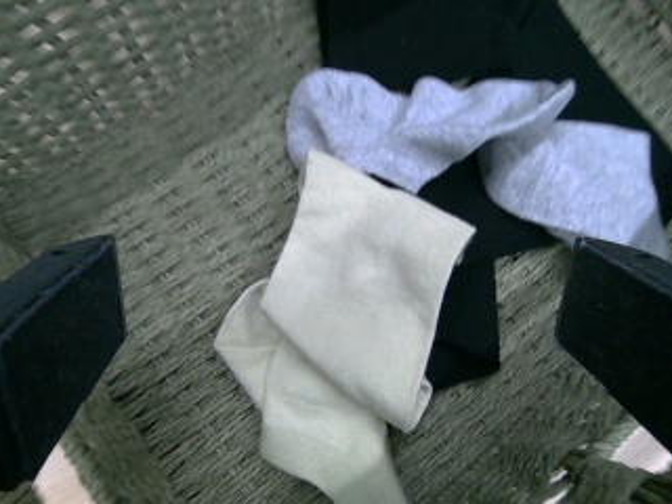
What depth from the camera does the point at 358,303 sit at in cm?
20.1

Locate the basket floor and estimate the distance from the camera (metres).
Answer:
[181,200], 0.240 metres

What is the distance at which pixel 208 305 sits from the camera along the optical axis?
0.752 feet

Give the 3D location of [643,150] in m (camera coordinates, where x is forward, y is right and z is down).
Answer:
(0.254, 0.165, -0.055)

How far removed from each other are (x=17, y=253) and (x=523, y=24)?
304 mm

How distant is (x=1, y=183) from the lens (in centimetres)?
21.7

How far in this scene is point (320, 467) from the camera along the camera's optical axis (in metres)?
0.20

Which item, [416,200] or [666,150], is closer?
[416,200]

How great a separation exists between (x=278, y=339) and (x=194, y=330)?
0.04m

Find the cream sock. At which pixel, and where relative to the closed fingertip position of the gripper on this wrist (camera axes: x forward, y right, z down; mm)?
[351, 305], offset (89, 4, 21)

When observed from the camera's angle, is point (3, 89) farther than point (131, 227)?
No

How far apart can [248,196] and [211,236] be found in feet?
0.10

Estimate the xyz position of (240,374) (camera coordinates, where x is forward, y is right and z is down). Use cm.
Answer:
(21.1, -4.5, 5.8)

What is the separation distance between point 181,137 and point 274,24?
0.09 metres

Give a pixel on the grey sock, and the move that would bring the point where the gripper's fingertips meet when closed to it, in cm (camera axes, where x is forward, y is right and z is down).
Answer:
[431, 127], offset (10.8, 4.2, -6.1)

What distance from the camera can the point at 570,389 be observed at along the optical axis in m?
0.23

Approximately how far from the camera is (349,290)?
0.20 m

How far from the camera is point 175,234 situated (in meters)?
0.24

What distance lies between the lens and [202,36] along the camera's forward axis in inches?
9.22

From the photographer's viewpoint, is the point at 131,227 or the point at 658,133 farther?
the point at 658,133
